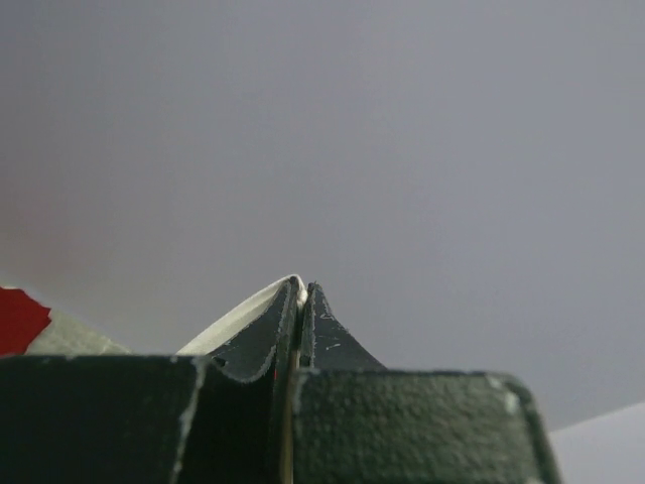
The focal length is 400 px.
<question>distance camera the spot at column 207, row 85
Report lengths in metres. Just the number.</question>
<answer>0.415</answer>
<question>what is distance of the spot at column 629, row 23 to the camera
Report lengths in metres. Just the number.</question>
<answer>0.380</answer>
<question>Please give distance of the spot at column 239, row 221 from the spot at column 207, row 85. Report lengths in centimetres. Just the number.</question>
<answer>17.3</answer>
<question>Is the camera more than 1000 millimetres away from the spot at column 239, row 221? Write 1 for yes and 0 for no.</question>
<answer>0</answer>
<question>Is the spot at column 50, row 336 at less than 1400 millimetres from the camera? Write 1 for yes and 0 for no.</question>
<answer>1</answer>
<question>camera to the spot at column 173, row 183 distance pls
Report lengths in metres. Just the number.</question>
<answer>0.486</answer>
